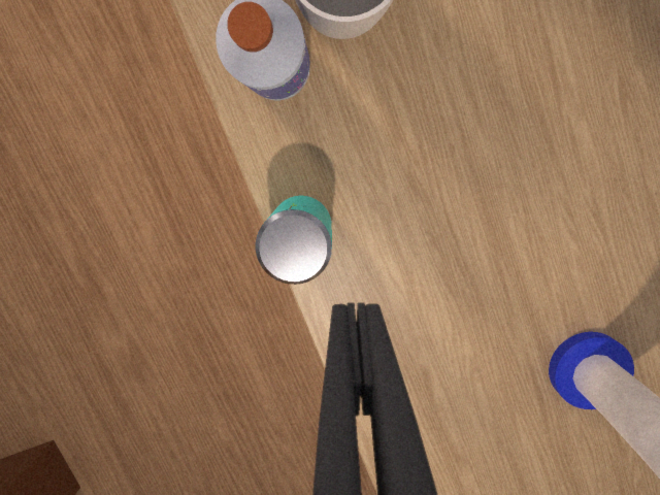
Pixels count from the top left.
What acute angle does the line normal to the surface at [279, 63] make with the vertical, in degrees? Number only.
57
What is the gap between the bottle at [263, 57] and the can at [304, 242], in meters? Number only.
0.10
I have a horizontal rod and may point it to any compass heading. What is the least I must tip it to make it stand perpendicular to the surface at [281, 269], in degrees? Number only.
90
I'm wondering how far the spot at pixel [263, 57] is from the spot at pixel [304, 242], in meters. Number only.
0.15
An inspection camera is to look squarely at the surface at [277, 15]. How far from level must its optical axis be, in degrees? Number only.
33
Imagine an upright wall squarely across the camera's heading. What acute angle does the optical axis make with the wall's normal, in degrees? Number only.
78
